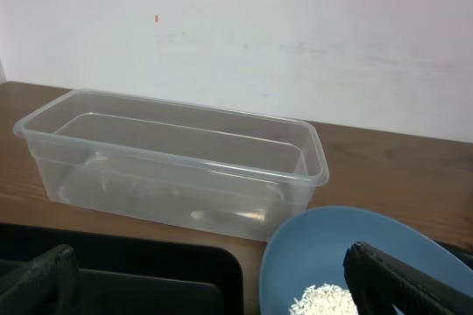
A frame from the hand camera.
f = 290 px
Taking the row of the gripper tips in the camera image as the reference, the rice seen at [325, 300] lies below it.
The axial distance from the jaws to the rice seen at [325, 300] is 3.6 inches.
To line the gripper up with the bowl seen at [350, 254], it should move 1.8 inches to the right and 0.1 inches up.
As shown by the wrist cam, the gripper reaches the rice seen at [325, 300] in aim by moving down.
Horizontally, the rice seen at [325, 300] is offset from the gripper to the right.
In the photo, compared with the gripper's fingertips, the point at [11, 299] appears lower.
